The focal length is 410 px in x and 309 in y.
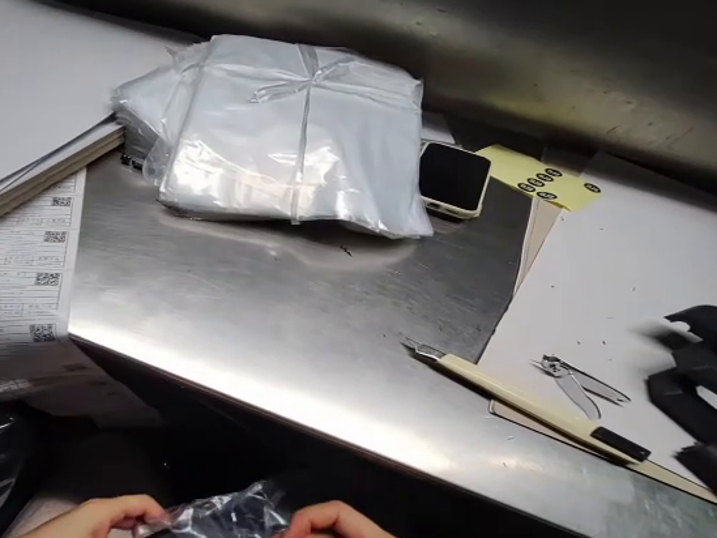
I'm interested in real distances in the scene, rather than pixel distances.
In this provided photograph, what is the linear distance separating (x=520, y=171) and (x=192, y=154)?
375 mm

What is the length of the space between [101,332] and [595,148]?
626 millimetres

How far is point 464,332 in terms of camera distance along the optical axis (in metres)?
0.323

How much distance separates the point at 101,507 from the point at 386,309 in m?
0.252

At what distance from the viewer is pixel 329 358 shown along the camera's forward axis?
0.260 metres

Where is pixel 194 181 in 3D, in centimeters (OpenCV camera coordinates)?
(-12.2, -9.1, 31.3)

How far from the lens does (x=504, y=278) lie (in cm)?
39.1

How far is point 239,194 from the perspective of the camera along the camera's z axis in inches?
12.72

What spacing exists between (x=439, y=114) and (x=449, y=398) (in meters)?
0.486

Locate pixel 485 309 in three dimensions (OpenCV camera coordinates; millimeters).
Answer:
(89, 42, 351)

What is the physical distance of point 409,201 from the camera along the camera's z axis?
38.6 centimetres

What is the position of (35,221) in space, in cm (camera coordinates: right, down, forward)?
(-22.6, -5.3, 25.6)

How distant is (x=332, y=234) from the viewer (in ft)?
1.207

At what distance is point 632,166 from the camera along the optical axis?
25.17 inches

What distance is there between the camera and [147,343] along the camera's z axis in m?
0.215

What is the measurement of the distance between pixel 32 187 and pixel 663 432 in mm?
465

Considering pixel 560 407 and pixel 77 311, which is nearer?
pixel 77 311

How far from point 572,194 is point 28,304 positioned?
538mm

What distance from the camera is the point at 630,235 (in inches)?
20.12
